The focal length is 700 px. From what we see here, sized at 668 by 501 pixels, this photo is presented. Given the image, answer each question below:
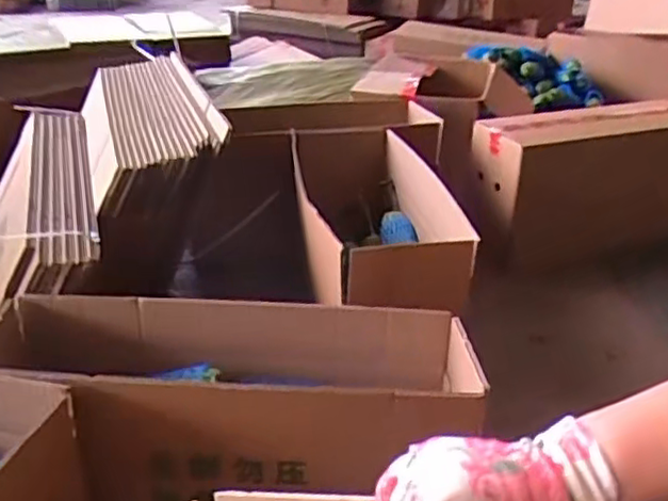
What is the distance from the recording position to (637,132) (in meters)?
1.32

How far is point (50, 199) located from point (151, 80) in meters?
0.52

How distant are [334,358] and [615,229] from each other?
81.1cm

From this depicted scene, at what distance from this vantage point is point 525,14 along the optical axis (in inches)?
105.16

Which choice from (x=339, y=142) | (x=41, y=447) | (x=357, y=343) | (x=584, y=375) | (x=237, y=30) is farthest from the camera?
(x=237, y=30)

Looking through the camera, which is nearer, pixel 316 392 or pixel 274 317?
pixel 316 392

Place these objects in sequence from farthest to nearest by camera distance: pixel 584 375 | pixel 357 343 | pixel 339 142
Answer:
pixel 339 142 → pixel 584 375 → pixel 357 343

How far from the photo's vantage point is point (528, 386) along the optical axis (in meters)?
1.09

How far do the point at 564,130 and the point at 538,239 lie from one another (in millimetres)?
208

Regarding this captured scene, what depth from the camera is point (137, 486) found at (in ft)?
2.41

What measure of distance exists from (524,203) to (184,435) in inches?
31.87

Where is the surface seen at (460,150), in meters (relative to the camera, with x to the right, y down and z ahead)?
(0.271, -0.213, 1.506)

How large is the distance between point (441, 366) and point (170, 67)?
2.962 ft

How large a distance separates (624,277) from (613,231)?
11.9cm

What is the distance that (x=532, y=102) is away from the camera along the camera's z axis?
191.9 centimetres

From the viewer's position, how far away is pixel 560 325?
1159 mm

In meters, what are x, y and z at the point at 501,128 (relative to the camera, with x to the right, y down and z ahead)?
(0.306, -0.223, 1.286)

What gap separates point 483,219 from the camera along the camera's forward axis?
4.169ft

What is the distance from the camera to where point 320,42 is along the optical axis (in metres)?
2.59

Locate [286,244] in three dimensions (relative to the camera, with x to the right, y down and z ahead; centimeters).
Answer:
(-9.6, -1.2, 140.7)

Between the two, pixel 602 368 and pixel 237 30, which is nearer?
pixel 602 368

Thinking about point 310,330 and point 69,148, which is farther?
point 69,148

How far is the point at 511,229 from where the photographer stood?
1.29 m
